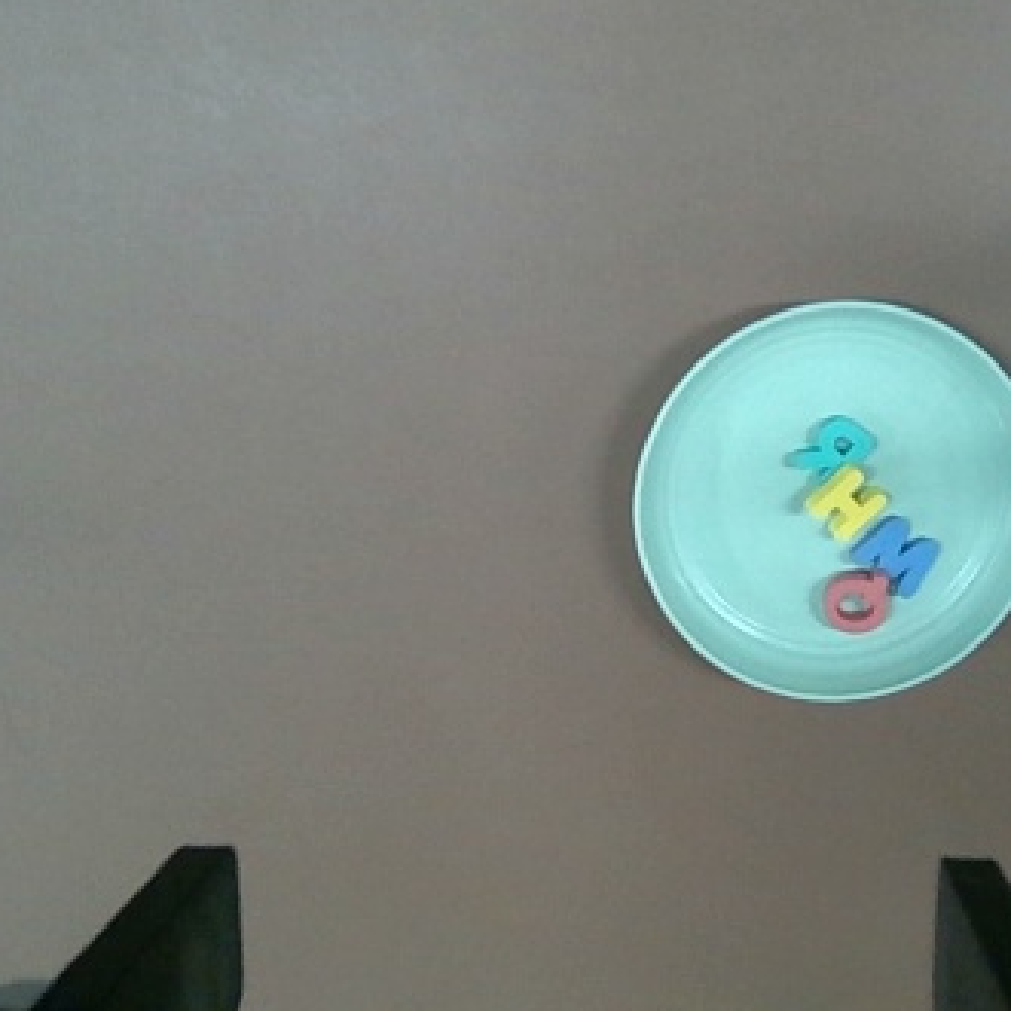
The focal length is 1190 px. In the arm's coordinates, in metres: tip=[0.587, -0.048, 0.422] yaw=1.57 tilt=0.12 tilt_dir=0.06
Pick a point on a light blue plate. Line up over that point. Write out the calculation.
Light blue plate: at (734, 554)
Going straight down, the gripper lands at: (637, 413)
Offset right in the image ≈ 0.047 m
Offset up in the image ≈ -0.073 m
Image right, in the arm's axes = (cos(yaw), sin(yaw)) = (cos(1.57), sin(1.57)) = (0.001, 1.000)
Image up, in the arm's axes = (-sin(yaw), cos(yaw)) = (-1.000, 0.001)
Move = offset right × image right + offset up × image up = 0.047 × (0.001, 1.000) + (-0.073) × (-1.000, 0.001) = (0.073, 0.047) m
Goal = tip + move = (0.587, -0.048) + (0.073, 0.047) = (0.660, -0.001) m
Distance to move = √(0.073² + 0.047²) = 0.087 m
Already lined up (within 0.02 m)? 0.087 ≥ 0.02, so no
